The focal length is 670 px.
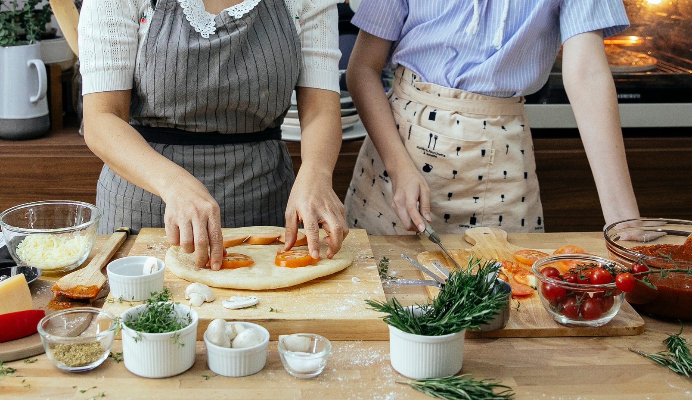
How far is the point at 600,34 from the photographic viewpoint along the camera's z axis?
1523mm

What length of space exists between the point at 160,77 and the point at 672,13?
6.10ft

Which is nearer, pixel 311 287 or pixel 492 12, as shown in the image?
pixel 311 287

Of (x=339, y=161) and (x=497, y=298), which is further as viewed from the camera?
(x=339, y=161)

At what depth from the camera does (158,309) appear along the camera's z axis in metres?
0.92

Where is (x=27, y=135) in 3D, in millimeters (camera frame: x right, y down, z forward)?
(-1084, -221, 2239)

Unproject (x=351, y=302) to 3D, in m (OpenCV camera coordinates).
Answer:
(0.01, 0.17, 1.09)

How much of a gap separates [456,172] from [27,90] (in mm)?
1485

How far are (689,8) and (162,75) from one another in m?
1.91

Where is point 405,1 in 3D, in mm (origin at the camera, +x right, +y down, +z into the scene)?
(148, -489, 1644)

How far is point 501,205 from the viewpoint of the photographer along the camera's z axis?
1.63m

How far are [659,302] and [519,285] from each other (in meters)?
0.22

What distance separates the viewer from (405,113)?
1.67 m

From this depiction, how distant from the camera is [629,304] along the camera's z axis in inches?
44.7

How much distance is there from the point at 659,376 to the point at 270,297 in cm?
59

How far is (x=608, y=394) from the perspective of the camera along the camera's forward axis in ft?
2.94

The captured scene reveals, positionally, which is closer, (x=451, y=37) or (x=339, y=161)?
(x=451, y=37)

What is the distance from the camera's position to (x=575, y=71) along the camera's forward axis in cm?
150

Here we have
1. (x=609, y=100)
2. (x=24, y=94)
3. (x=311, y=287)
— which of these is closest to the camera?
(x=311, y=287)

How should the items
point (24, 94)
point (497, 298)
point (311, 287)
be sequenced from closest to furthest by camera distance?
point (497, 298) → point (311, 287) → point (24, 94)

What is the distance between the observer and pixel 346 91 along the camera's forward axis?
7.80ft

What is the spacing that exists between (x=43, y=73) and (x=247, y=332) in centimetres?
163

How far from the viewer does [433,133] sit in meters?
1.62
